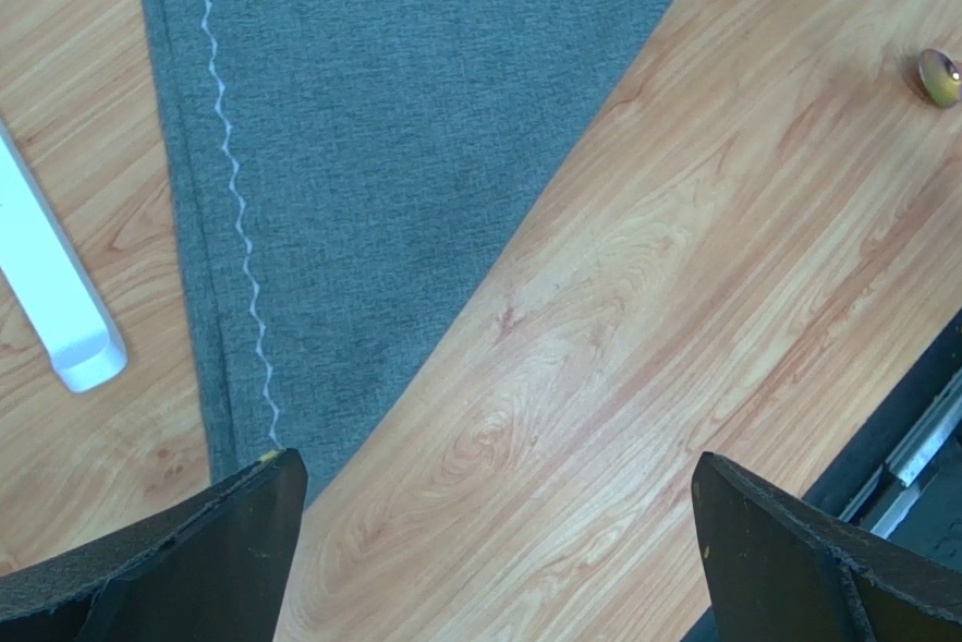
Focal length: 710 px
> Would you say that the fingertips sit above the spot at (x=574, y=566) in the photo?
Yes.
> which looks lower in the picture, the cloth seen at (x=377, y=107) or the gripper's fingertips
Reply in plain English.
The gripper's fingertips are lower in the picture.
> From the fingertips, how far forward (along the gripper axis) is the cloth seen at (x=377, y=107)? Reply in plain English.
The forward distance from the fingertips along the tool axis to the cloth seen at (x=377, y=107) is 287 millimeters.
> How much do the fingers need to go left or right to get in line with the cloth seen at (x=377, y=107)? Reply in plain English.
I need to move sideways to line up with the cloth seen at (x=377, y=107), and the move is 71 millimeters left.
